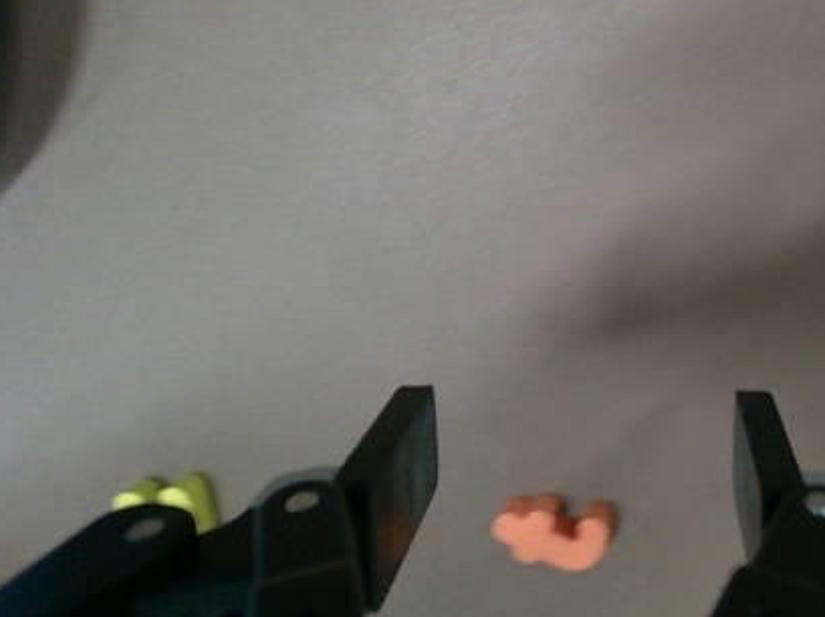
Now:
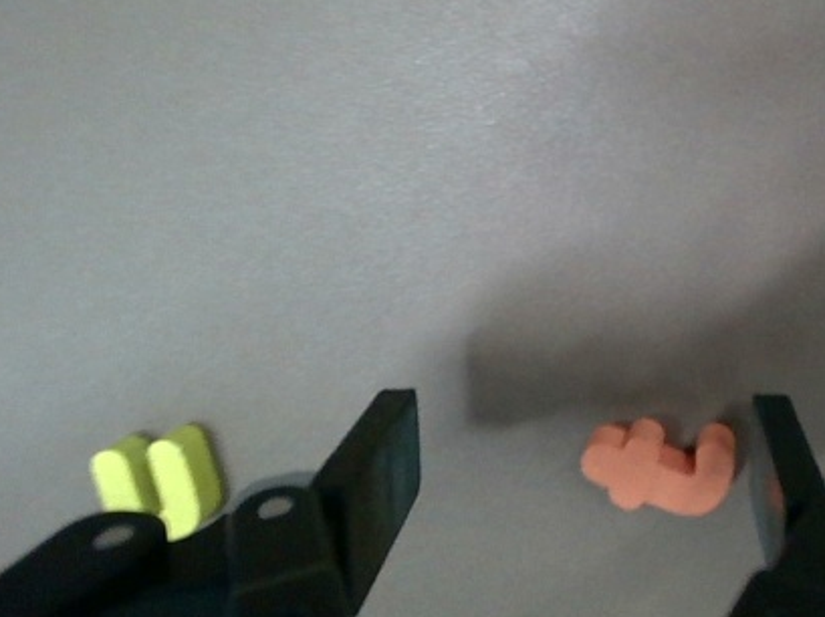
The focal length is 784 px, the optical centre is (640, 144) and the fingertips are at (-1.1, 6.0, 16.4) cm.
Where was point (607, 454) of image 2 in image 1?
[512, 521]
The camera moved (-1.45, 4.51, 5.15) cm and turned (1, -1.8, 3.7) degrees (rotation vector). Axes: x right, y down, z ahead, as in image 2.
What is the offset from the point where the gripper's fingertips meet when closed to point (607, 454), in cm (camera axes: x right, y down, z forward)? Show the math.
Match in image 1: (512, 521)
Lens distortion: small
Corrected for the turn = (512, 521) rotated by (-1, 1.8, -3.7) degrees = (561, 543)
Shift in y = 543 - 454 = 89 px
Pixels from centre = 543 - 144 = 399 px
Depth = (focal length * move down - pixels from centre * move ahead) / shift = (784 * 4.51 - 399 * 5.15) / 89 = (3535.84 - 2054.85) / 89 = 1480.99 / 89 = 16.6 cm
Right of the camera = (x - centre x) * depth / focal length = (607 - 640) * 16.6 / 784 = -0.7 cm
Down from the camera = (y - centre y) * depth / focal length = (454 - 144) * 16.6 / 784 = 6.6 cm
From the fingertips = (right, down, depth) - fingertips = (-0.7, 6.6, 16.6) - (-1.1, 6.0, 16.4) = (0.4, 0.6, 0.2) cm
Would closing now pinch that exact spot? yes
